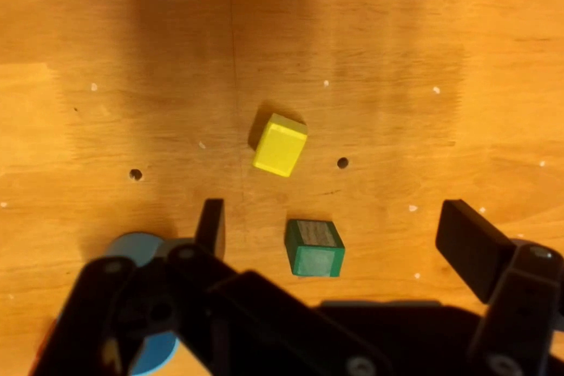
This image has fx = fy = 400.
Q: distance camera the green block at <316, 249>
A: 28.0 centimetres
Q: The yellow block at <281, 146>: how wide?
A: 2.9 centimetres
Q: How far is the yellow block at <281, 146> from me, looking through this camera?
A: 26.3 centimetres
